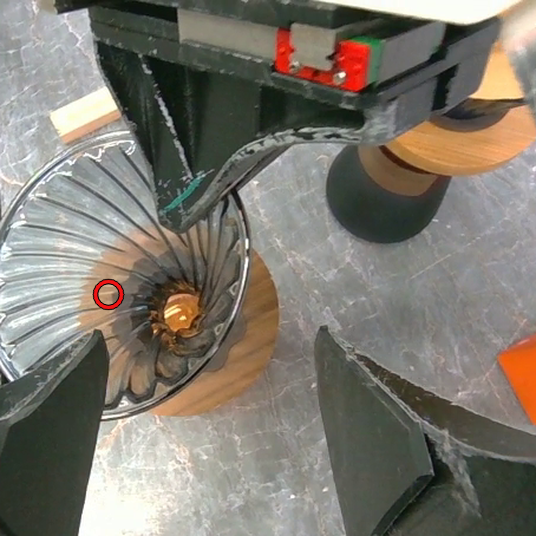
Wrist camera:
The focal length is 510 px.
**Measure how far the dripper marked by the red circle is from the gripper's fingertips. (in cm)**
9.8 centimeters

